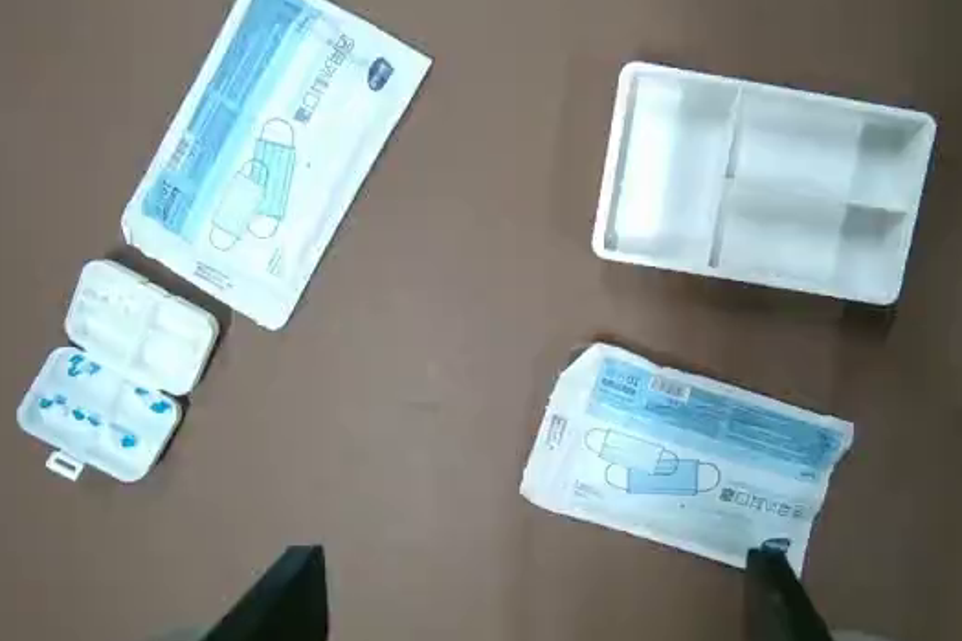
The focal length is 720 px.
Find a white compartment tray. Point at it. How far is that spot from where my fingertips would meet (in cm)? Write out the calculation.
Where the fingertips would meet: pixel (540, 559), depth: about 15.6 cm
White compartment tray: pixel (744, 180), depth: about 55.1 cm
Forward = object depth - fingertip depth = 55.1 - 15.6 = 39.5 cm
Right of the fingertips: about 13.7 cm
Down from the fingertips: about -16.5 cm
Total distance = sqrt(forward^2 + right^2 + down^2) = sqrt(39.5^2 + 13.7^2 + (-16.5)^2) = 44.9 cm
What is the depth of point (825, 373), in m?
0.58
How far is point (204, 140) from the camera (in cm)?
54.2
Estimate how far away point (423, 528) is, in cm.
59.4
